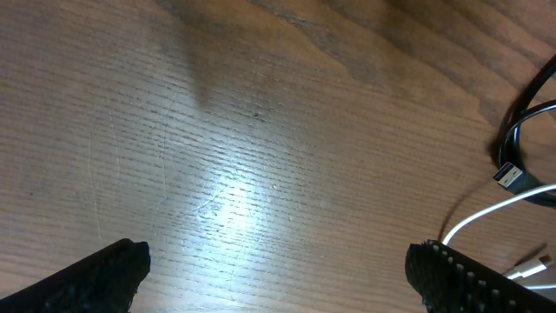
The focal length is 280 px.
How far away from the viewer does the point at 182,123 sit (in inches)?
5.79

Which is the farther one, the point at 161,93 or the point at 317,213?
the point at 317,213

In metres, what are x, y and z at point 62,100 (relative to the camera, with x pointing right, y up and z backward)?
(-0.106, 0.028, -0.136)

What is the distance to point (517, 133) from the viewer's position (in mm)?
165

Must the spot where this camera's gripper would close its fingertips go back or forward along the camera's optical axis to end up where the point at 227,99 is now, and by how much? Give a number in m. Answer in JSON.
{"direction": "forward", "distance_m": 0.048}

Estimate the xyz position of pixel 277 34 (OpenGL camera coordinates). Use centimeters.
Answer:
(-0.1, 5.8, -13.2)

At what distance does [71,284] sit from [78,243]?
13.5 cm

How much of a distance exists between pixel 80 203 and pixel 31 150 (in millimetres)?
37

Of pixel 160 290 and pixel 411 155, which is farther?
pixel 160 290

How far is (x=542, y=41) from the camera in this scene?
145mm

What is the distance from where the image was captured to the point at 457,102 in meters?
0.156

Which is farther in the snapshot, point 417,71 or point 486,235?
point 486,235

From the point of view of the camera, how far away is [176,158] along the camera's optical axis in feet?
0.509

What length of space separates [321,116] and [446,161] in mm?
85

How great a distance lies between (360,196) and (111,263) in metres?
0.139

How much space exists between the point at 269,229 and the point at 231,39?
0.115m

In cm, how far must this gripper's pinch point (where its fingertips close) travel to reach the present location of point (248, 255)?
10.3

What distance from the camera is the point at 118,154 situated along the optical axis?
0.495 ft

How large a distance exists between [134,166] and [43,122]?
4.7 centimetres

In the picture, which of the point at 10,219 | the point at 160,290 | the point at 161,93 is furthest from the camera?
the point at 160,290

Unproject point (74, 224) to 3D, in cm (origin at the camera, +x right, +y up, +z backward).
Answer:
(-12.4, -4.1, -16.8)

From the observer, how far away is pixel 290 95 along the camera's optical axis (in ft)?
0.478

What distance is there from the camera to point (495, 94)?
156mm

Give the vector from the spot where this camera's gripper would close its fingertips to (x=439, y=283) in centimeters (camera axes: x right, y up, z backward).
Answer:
(4.8, -0.4, 1.2)

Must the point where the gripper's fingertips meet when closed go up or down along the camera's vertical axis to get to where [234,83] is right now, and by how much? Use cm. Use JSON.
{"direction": "up", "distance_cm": 7.0}

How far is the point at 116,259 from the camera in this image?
8.2cm

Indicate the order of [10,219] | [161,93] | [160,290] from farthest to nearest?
[160,290] > [10,219] > [161,93]
